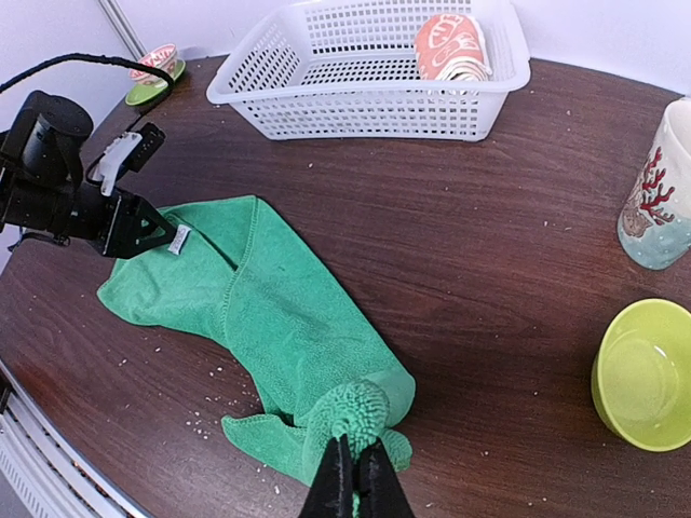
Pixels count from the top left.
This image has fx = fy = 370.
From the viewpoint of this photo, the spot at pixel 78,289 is 40.8 centimetres away.
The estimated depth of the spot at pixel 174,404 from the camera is 30.3 centimetres.
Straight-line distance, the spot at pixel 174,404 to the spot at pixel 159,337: 7.7 centimetres.
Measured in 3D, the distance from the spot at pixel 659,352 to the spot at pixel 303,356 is 30.0 centimetres.
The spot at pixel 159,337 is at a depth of 34.4 centimetres.
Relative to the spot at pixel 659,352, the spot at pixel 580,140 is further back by 13.7 centimetres.
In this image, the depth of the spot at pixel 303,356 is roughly 28.5 centimetres.
